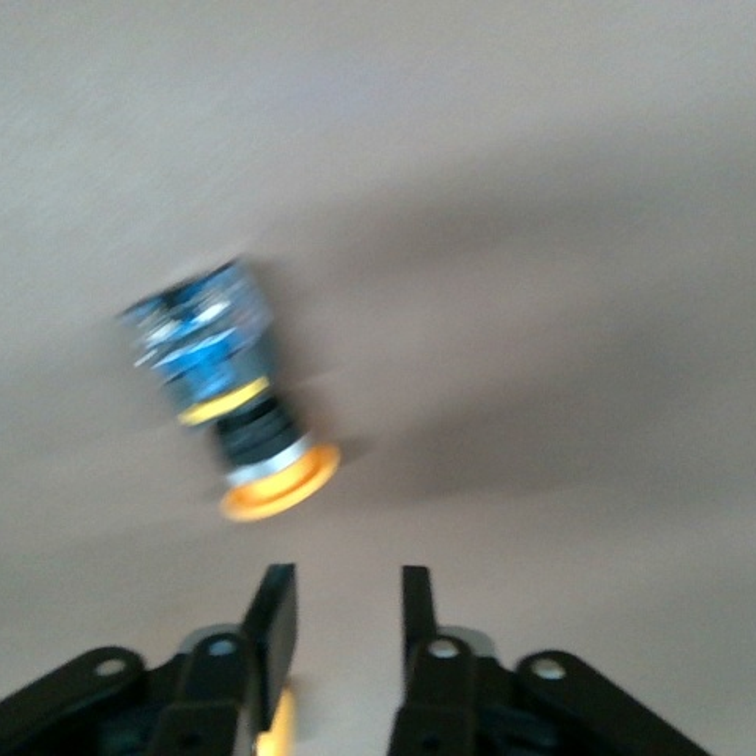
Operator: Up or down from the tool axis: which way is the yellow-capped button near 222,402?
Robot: up
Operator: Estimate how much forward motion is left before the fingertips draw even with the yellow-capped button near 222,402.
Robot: 4.4 centimetres
